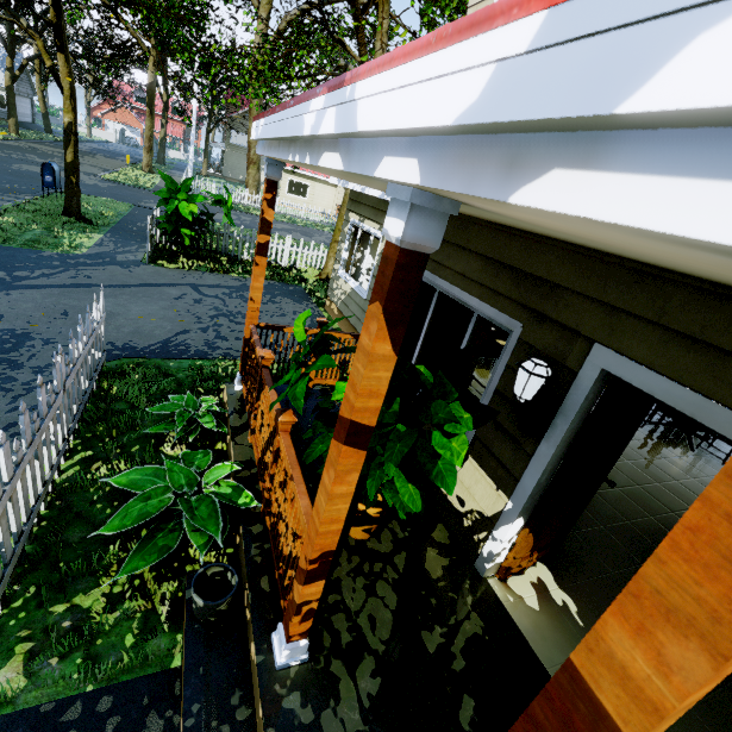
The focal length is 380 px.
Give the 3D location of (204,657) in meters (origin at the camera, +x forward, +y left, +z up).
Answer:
(2.48, 1.05, -1.90)

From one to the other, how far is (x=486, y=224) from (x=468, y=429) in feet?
7.24

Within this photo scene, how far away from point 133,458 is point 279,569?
2397 mm

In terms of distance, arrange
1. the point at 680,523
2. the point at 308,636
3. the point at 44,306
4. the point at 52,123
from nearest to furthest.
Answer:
the point at 680,523 → the point at 308,636 → the point at 44,306 → the point at 52,123

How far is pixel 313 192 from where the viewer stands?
34.7 metres

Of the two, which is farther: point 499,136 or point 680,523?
point 499,136

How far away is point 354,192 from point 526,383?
7.86m

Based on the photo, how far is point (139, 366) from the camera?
5798mm

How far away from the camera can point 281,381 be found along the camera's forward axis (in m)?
3.07

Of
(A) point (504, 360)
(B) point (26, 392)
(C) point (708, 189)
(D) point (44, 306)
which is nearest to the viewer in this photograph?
(C) point (708, 189)

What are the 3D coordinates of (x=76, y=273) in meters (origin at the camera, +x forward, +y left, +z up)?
(8.47, 6.39, 2.05)

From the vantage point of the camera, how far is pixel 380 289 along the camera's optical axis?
1476 mm

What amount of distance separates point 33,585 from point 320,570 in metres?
2.36

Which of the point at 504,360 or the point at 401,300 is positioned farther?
the point at 504,360

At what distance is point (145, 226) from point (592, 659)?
17165 mm

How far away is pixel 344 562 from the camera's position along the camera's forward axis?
10.3 ft

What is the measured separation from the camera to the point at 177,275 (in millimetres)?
9951

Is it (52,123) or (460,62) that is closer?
(460,62)

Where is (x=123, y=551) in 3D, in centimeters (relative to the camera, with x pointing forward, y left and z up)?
(320, 203, -155)

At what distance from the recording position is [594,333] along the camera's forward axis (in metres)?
2.58

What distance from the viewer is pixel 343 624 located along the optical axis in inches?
106

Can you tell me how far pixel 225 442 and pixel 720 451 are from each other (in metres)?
8.99

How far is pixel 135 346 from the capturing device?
625cm
